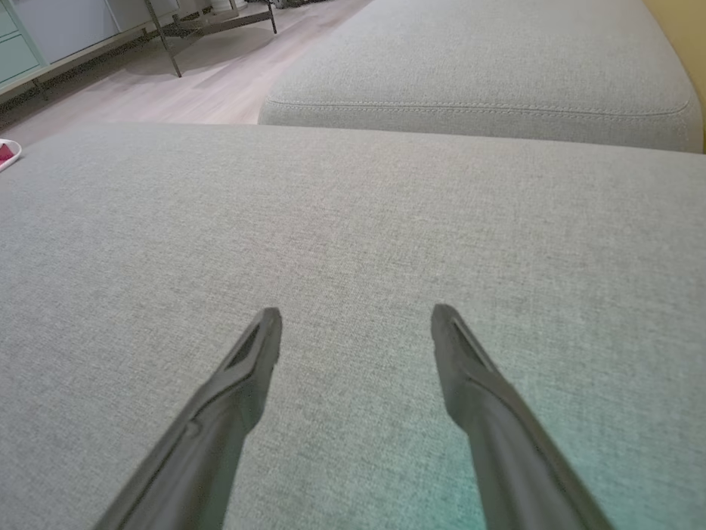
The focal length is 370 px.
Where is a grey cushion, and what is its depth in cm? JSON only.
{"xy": [526, 62], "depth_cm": 42.7}
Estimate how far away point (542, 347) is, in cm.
14.5
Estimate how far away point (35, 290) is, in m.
0.218
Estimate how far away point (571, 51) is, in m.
0.428
